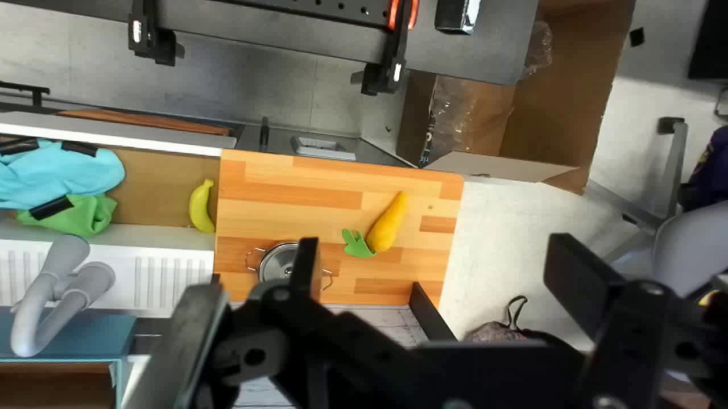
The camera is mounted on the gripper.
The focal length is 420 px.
Input: In this picture, how far from the camera is the point at x=158, y=210? Answer in inches. Roughly is fine. Digits only.
Output: 27
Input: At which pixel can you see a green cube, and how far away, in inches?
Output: Green cube not found.
Input: distance from camera to the counter @ x=295, y=181? Answer in inches. Roughly is fine. Digits only.
Output: 25
